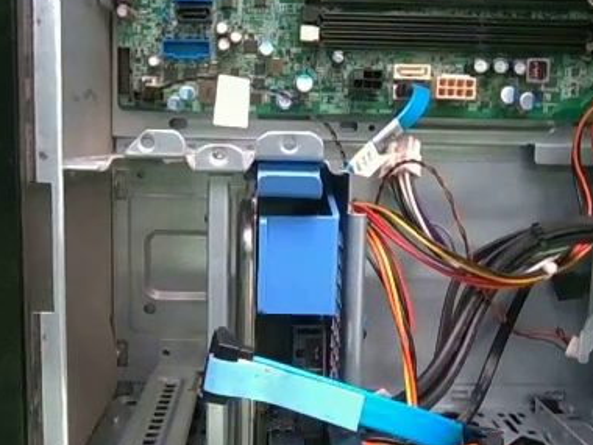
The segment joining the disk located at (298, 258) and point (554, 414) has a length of 8.7 inches.
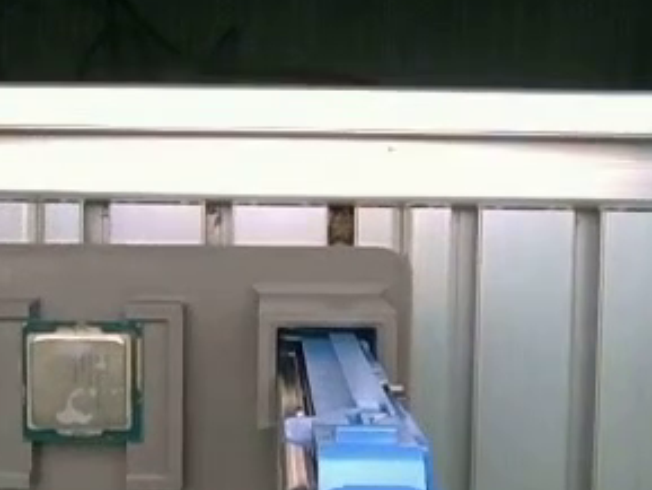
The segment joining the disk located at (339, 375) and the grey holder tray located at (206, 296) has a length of 3.9 inches.
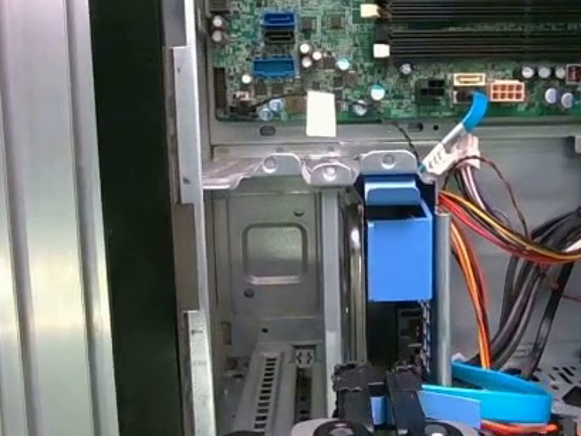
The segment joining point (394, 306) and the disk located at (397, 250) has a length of 0.8 inches.
